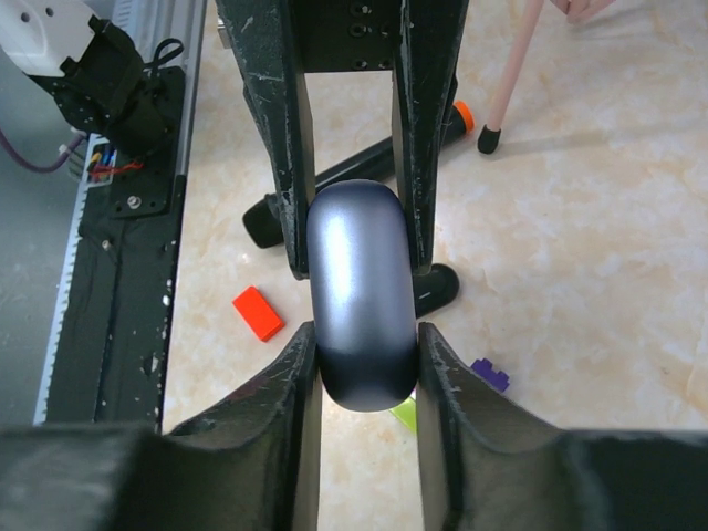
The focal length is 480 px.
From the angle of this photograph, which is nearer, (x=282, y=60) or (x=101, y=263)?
(x=282, y=60)

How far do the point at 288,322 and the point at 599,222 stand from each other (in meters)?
0.30

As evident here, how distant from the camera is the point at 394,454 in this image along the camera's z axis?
393 mm

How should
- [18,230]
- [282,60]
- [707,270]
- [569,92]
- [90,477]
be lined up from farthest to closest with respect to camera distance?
[18,230]
[569,92]
[707,270]
[282,60]
[90,477]

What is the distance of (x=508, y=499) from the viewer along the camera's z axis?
0.05 m

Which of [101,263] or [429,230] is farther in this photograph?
[101,263]

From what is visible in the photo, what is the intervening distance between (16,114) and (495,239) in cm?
61.8

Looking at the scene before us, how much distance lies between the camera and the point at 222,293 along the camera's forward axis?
481mm

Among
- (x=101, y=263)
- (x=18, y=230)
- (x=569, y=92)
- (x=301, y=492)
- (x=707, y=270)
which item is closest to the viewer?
(x=301, y=492)

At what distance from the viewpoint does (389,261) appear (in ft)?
0.39

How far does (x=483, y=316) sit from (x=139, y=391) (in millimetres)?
328

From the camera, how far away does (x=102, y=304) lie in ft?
1.65

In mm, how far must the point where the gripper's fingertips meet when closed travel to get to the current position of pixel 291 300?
320

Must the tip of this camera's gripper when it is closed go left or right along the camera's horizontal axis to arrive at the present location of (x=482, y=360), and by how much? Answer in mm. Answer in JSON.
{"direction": "right", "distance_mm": 97}

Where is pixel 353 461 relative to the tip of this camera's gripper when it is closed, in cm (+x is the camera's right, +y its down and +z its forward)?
(-0.6, 14.2, 24.9)

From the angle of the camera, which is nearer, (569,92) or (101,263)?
(569,92)

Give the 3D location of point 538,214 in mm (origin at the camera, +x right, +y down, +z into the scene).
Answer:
(172, -48, 435)

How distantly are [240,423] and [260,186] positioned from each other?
46.0cm

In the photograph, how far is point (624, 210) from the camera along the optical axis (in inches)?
16.42

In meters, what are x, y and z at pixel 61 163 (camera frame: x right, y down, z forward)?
(-0.331, -0.116, 0.564)

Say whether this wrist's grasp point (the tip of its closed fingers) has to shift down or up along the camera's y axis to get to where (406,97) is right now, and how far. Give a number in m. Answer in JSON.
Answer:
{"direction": "up", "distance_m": 0.064}

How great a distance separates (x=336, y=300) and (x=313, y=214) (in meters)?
0.02

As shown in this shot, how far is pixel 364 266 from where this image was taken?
0.12 m

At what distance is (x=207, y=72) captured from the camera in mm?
593

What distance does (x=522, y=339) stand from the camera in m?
0.40

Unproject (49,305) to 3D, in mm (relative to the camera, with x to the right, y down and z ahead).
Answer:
(-317, 42, 518)

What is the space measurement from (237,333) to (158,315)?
3.45 inches
